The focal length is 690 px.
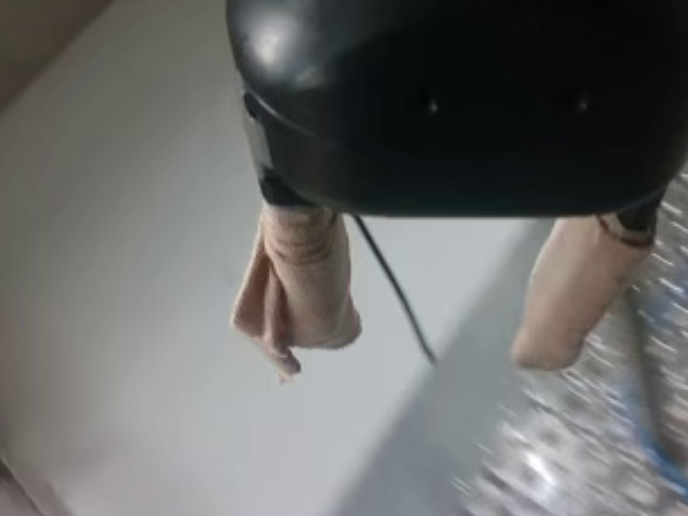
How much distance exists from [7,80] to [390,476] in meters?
2.366

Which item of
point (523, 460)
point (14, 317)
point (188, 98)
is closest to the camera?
point (523, 460)

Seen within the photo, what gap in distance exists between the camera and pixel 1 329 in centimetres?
170.1

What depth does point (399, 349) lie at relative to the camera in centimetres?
120.7

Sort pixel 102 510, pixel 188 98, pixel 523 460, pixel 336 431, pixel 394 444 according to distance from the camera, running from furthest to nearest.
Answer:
pixel 188 98
pixel 102 510
pixel 336 431
pixel 394 444
pixel 523 460

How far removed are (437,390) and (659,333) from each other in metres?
0.109

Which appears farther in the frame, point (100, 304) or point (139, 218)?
point (139, 218)

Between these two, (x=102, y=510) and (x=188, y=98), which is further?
(x=188, y=98)

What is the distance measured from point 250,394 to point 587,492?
105.7cm

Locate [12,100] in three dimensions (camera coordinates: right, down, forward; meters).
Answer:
(-1.062, -0.504, 2.345)

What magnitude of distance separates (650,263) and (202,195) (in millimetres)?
1421

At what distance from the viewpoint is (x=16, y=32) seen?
2272 millimetres

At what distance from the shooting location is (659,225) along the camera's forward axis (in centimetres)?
33.9

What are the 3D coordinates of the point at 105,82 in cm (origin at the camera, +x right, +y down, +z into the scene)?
(-70.3, -51.8, 213.7)

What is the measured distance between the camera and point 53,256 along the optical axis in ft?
5.830

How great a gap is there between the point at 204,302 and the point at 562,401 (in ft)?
4.013

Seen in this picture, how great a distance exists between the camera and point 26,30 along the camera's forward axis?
228.5 cm

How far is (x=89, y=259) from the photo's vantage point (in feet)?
5.614

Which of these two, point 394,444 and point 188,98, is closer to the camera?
point 394,444

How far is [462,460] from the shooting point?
315 mm

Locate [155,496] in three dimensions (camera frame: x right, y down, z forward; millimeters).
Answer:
(-338, 429, 1258)

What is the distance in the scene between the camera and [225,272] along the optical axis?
148.9 centimetres

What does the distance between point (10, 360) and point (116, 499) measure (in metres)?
0.515
